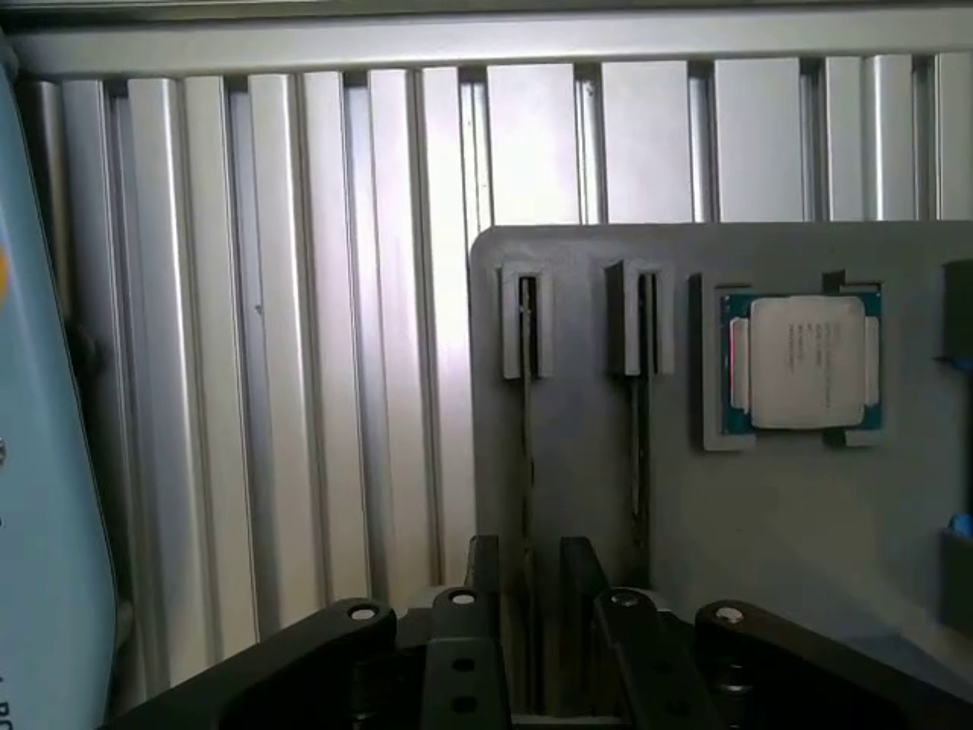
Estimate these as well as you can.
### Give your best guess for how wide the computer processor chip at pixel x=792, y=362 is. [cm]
5.0

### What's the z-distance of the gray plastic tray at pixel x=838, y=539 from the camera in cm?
20.5

